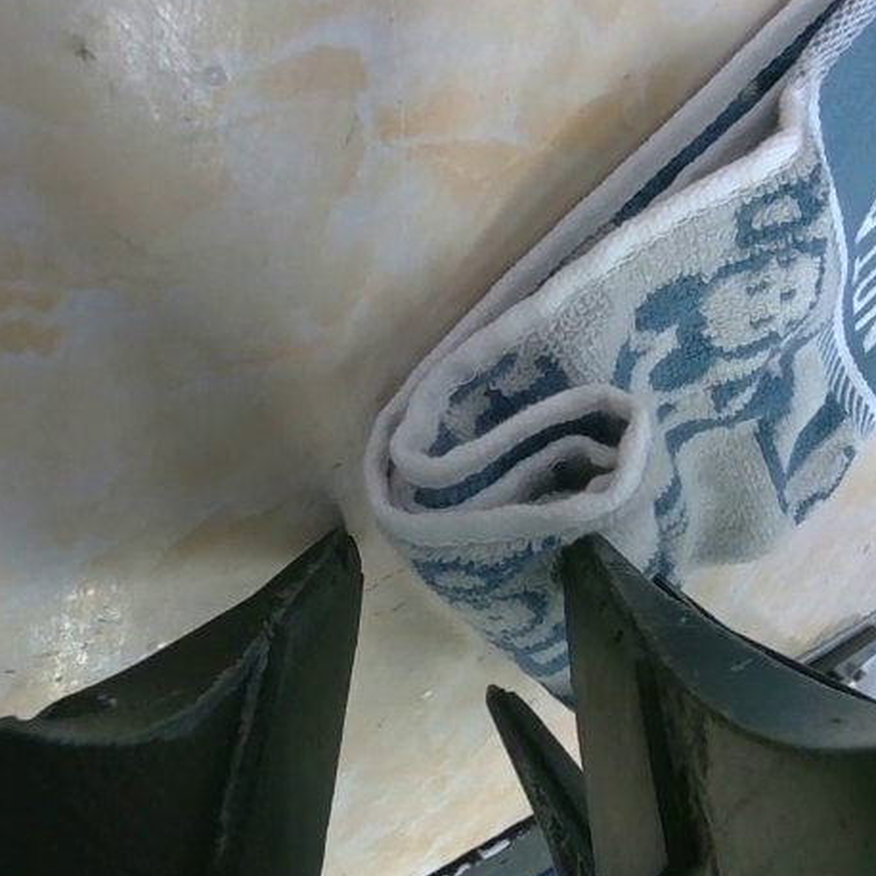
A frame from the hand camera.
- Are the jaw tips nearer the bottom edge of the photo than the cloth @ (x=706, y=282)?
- Yes.
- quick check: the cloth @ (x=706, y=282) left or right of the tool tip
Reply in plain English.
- Horizontally, the cloth @ (x=706, y=282) is offset from the gripper to the right.
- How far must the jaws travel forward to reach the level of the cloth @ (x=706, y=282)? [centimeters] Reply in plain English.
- The along-axis distance from the fingertips to the cloth @ (x=706, y=282) works out to 3.0 cm.
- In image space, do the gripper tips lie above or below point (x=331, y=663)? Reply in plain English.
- The gripper tips appear above point (x=331, y=663) in the shot.
